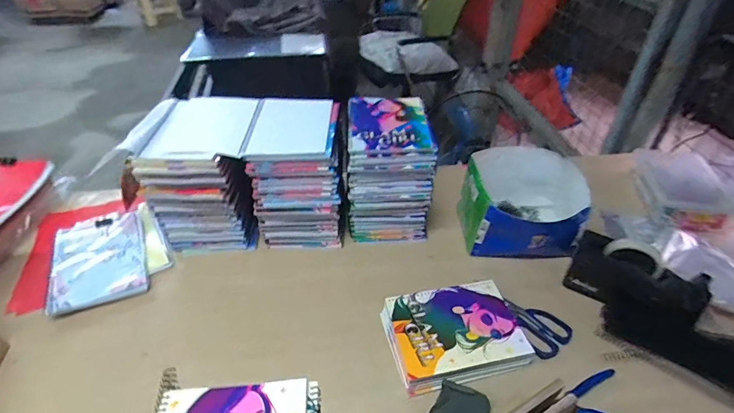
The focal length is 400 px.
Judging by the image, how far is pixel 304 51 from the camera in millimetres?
2445

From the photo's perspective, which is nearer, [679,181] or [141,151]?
[141,151]

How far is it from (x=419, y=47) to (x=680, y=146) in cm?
166.6

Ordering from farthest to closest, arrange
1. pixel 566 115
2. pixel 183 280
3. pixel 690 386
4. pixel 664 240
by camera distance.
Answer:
pixel 566 115 → pixel 664 240 → pixel 183 280 → pixel 690 386

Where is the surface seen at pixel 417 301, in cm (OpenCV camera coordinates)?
(8.9, 16.6, 69.4)

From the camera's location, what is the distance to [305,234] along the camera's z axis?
32.37 inches

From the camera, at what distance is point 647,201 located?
97.8 centimetres

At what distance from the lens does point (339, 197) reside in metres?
0.775

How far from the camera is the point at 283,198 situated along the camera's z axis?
760mm

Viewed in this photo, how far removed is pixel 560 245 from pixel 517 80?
1.472 meters

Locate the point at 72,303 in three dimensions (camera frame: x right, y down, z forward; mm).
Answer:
(-532, 174, 716)

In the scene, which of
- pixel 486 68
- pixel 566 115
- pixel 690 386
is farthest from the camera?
pixel 486 68

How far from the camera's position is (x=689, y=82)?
3.468 ft

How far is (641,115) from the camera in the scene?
3.401 ft

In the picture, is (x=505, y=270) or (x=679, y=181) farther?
(x=679, y=181)

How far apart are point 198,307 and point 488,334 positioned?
52.8 cm

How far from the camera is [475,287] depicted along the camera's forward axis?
714mm

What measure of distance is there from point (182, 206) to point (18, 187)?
48.6 centimetres

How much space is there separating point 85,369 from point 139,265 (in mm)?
210

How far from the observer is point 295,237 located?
0.828 metres

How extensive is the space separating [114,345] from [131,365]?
0.056m

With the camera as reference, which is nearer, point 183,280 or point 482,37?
point 183,280

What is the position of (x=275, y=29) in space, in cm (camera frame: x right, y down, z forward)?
(-59.0, -114.8, 256.9)
